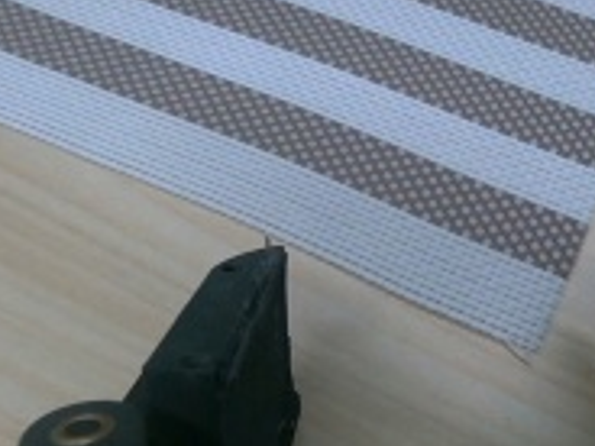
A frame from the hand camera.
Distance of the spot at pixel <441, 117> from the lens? about 0.130 m
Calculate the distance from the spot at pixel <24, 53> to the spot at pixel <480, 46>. about 0.090 m
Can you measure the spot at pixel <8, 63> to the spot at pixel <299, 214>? about 0.068 m
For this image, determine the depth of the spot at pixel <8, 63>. about 0.148 m
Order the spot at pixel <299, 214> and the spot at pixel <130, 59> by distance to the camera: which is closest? the spot at pixel <299, 214>
